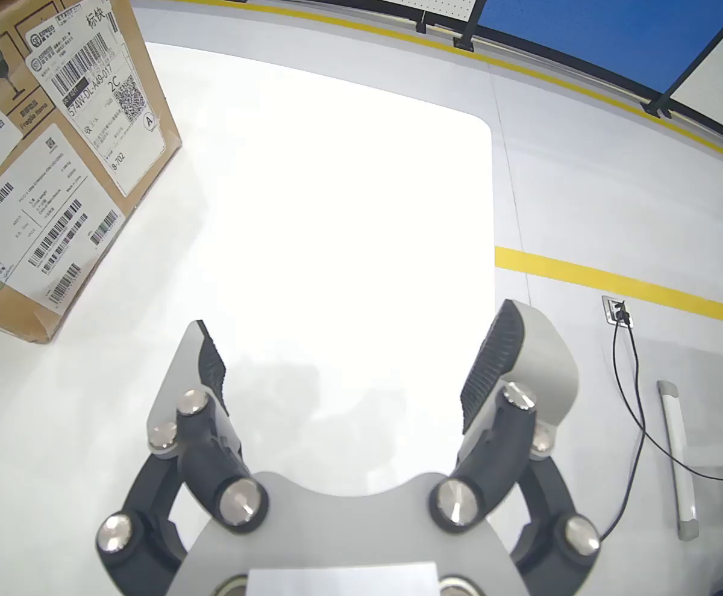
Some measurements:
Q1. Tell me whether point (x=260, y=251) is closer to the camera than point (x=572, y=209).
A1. yes

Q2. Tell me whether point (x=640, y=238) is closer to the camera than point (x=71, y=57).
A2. no

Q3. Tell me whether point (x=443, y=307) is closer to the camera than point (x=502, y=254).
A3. yes

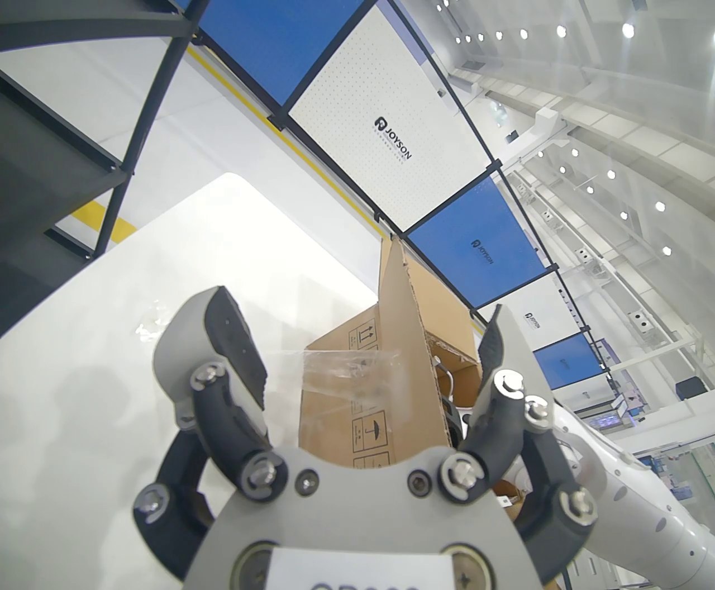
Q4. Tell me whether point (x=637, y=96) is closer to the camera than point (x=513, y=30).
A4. yes

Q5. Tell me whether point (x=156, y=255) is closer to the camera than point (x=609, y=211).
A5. yes

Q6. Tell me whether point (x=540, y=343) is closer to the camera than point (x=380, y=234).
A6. no

